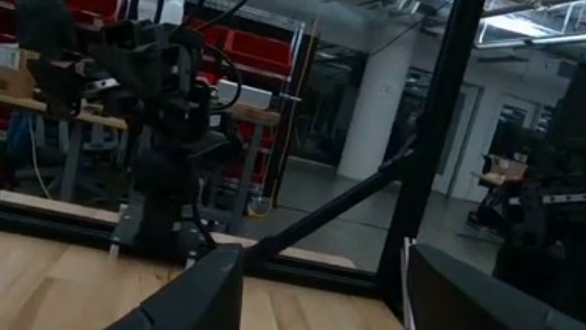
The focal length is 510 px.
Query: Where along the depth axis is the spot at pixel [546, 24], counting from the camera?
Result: ~4890 millimeters
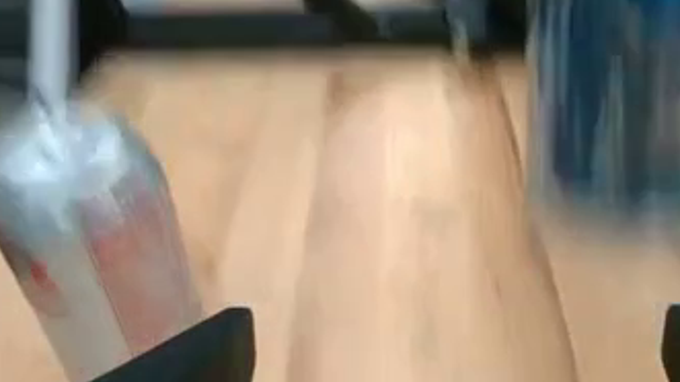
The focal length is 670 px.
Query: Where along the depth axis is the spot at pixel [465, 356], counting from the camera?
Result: ~315 millimeters
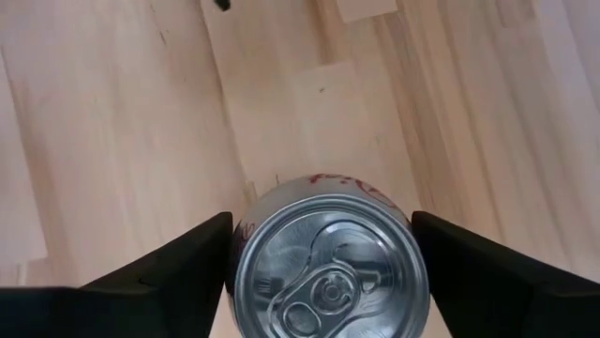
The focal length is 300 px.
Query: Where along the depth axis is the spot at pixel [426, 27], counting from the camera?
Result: ~214 millimeters
